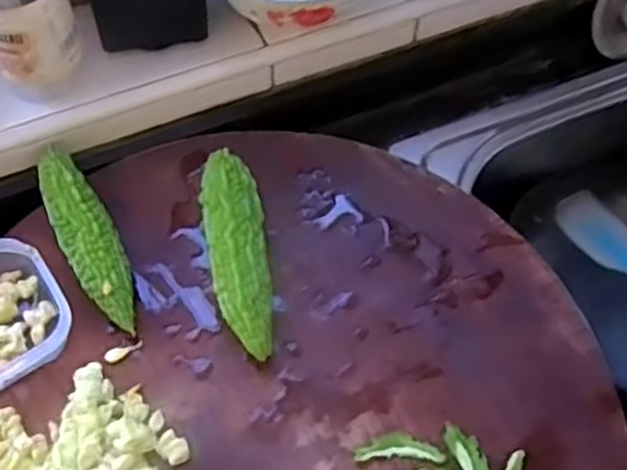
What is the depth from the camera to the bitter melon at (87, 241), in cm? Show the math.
Edges: (45, 151), (136, 335)
Real size across the line of sight: about 13.8 cm
Apparent size = sqrt((136 - 45)^2 + (335 - 151)^2) = 205 px
Focal length: about 740 px
Depth = focal length * real size / apparent size = 740 * 13.8 / 205 = 49.8 cm
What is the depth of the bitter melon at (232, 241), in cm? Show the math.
Edges: (228, 148), (256, 360)
Real size across the line of sight: about 14.1 cm
Apparent size = sqrt((256 - 228)^2 + (360 - 148)^2) = 214 px
Depth = focal length * real size / apparent size = 740 * 14.1 / 214 = 48.8 cm
